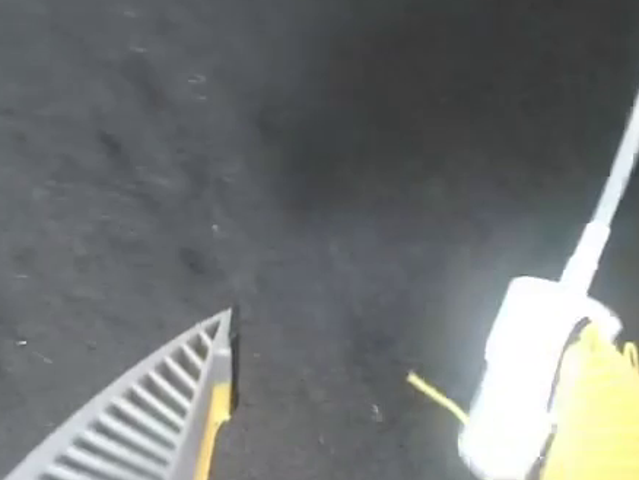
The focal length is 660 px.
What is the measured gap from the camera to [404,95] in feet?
0.473

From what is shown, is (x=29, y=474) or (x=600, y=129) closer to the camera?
(x=29, y=474)

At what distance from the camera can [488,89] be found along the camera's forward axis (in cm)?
14.2

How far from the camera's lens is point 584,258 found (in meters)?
0.149

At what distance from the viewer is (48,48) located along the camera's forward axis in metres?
0.150

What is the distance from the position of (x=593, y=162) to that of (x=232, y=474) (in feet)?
0.389

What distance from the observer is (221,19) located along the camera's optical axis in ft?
0.471

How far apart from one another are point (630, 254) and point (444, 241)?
41 millimetres

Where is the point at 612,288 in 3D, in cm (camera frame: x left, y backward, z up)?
(-6.7, -15.2, -1.1)

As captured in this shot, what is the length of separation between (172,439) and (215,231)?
69mm

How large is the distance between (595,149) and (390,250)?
49 mm

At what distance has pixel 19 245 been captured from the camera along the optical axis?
0.538 feet

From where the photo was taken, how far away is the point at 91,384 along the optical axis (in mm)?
173

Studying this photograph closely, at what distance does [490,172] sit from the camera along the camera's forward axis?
147mm

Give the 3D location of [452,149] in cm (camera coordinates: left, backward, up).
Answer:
(-2.9, -14.6, 2.0)

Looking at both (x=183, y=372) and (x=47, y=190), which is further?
(x=47, y=190)

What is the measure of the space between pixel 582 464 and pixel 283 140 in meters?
0.090

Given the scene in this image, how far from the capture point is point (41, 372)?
17.3cm

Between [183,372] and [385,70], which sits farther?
[385,70]

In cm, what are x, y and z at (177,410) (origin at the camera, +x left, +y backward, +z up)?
(2.2, -10.2, -2.6)

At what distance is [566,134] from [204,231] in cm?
8.4
